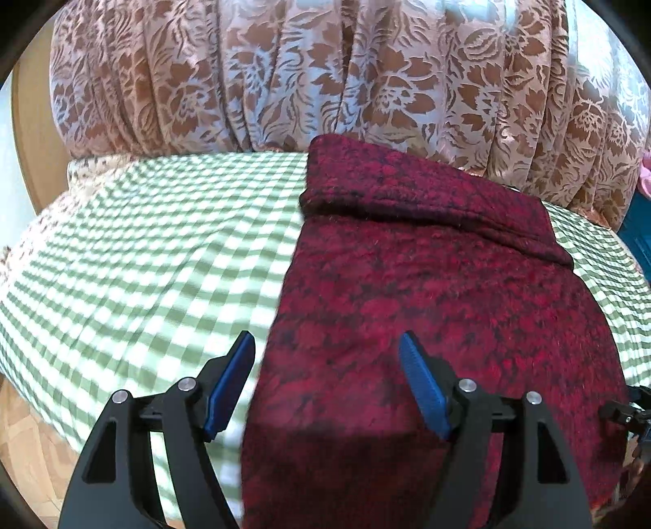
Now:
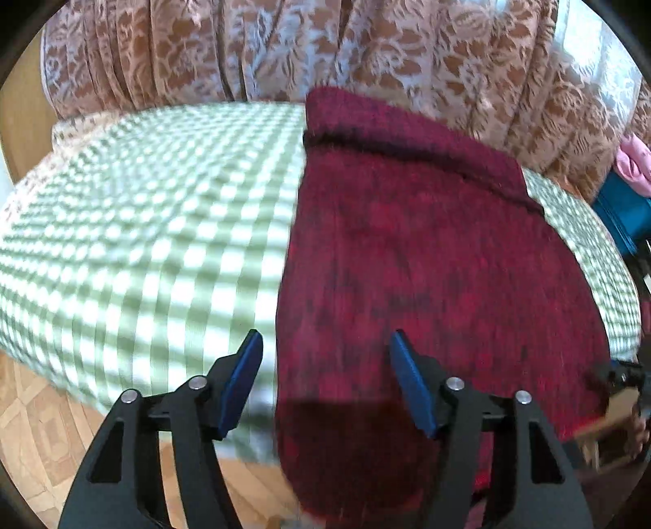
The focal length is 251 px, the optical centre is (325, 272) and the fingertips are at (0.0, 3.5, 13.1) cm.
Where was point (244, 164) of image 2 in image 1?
[242, 226]
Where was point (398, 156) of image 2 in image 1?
[407, 220]
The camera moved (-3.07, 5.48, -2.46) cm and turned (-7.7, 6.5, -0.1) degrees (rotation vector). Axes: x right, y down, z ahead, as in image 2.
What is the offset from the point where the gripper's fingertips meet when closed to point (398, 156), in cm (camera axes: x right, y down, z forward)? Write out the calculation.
Same point in image 1: (407, 220)
Lens distortion: too large to triangulate
Depth by eye ≈ 28.2 cm
Right of the camera ≈ 9.2 cm
Down from the camera ≈ -14.6 cm
From the fingertips = (right, down, depth) - fingertips = (9.2, -14.6, 28.2) - (0.0, 3.5, 13.1) = (9.2, -18.1, 15.1) cm
Would closing now pinch that exact spot? no
